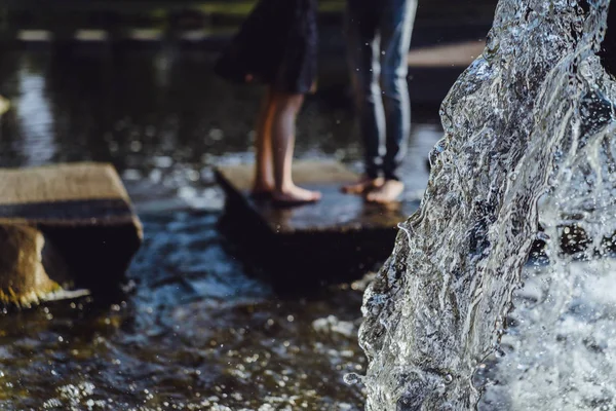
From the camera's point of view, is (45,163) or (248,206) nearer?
(248,206)

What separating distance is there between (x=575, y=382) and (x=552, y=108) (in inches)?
33.6

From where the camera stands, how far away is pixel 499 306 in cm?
253

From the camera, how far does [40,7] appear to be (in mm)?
21406

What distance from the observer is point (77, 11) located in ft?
67.2

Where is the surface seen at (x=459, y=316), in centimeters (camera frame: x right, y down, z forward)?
(46, 34, 268)

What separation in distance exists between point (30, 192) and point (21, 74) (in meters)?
8.51

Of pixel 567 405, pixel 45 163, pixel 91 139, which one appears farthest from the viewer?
pixel 91 139

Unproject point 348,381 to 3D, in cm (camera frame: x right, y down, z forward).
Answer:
(13, 58, 290)

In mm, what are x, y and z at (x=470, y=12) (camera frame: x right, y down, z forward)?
(882, -1044, 4742)

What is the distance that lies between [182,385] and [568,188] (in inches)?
56.7

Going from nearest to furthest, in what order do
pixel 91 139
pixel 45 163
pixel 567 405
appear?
pixel 567 405 < pixel 45 163 < pixel 91 139

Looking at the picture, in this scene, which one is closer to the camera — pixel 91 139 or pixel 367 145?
pixel 367 145

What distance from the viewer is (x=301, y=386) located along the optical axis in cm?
286

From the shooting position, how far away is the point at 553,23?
2.80m

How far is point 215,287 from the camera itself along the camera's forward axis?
12.3ft

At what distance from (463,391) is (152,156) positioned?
14.5 feet

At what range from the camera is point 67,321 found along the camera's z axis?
10.8 feet

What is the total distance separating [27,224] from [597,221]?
2.13m

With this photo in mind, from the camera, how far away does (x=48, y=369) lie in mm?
2855

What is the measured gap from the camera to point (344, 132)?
25.0 ft

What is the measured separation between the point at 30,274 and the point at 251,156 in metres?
3.31

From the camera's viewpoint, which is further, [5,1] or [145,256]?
[5,1]
